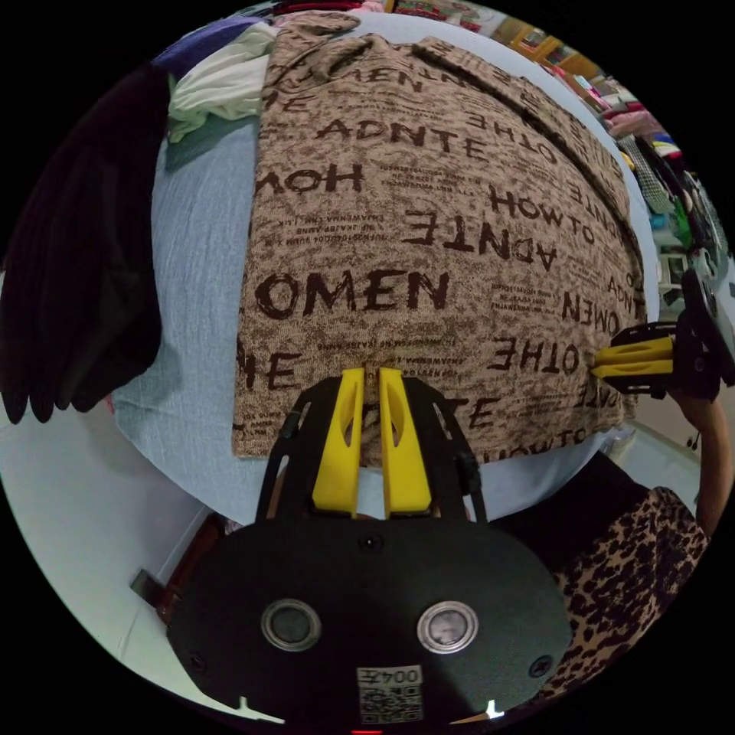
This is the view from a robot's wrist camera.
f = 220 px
The camera sees the surface at (443, 206) at a depth of one hundred fifty-three millimetres.
The camera sees the surface at (367, 461) at a depth of two hundred eight millimetres.
The camera sees the surface at (528, 528) at a depth of two hundred sixty-three millimetres.
The camera sees the surface at (343, 341) at a depth of one hundred seventy-four millimetres.
The camera sees the surface at (557, 385) at a depth of two hundred one millimetres.
